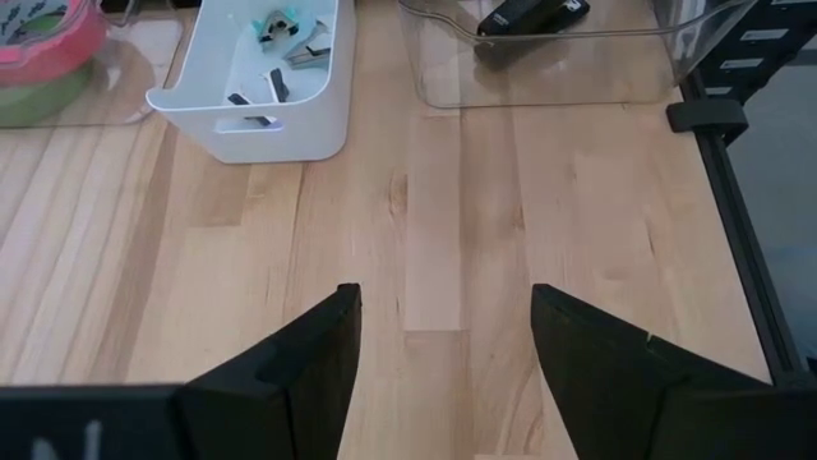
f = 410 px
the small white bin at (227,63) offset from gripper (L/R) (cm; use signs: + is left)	19
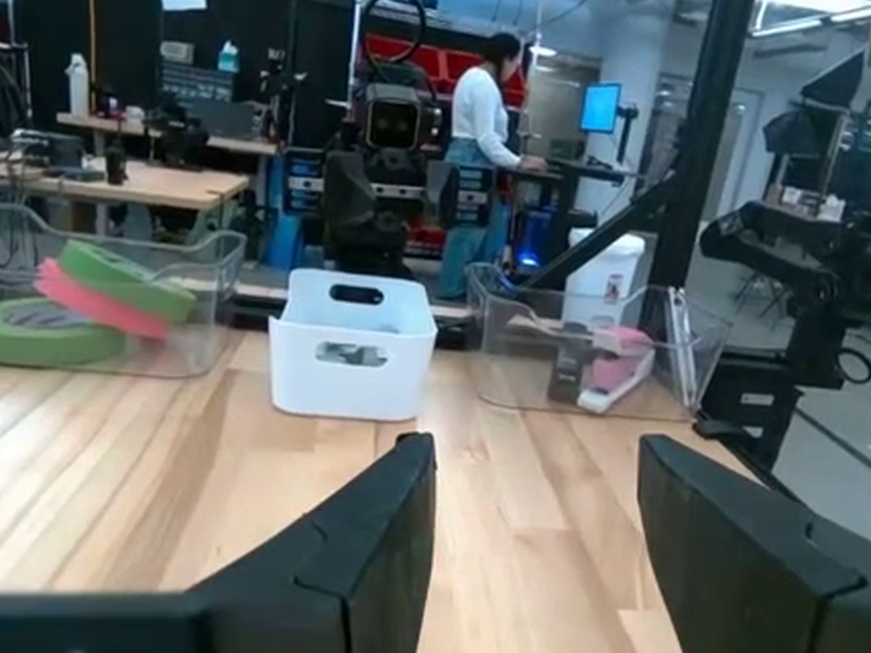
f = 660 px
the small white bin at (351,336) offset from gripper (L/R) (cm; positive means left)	12
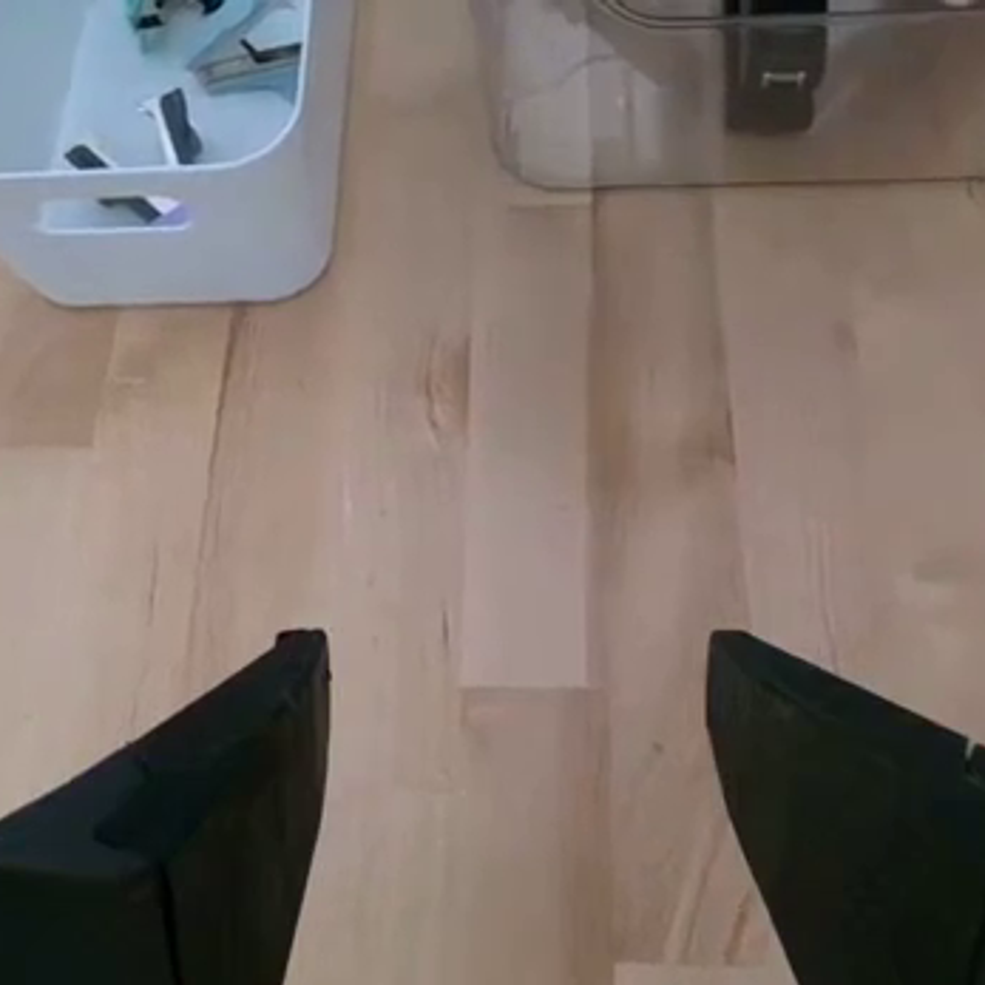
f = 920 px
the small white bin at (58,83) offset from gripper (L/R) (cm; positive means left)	17
